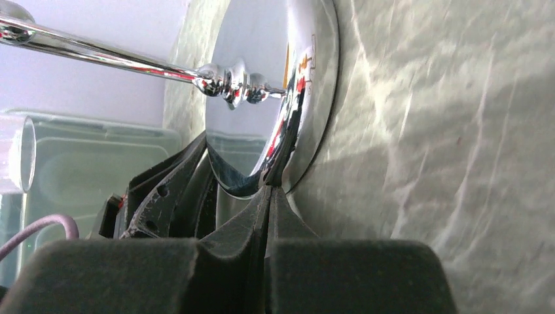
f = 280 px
Operator: What depth does the camera see the point at (58, 186) at in centimeters?
Robot: 31.6 centimeters.
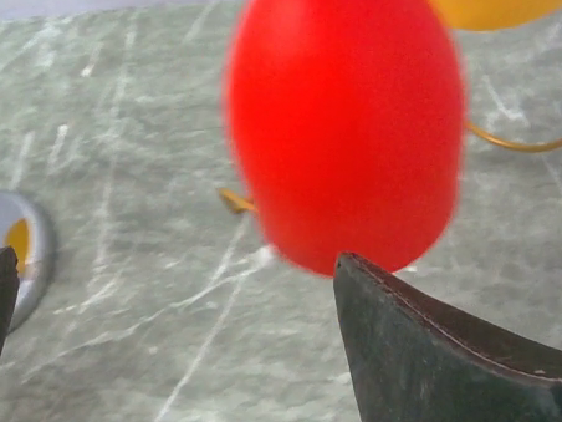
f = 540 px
Operator: What depth does the camera see the point at (16, 123) at in centimeters?
Robot: 53.2 centimeters.
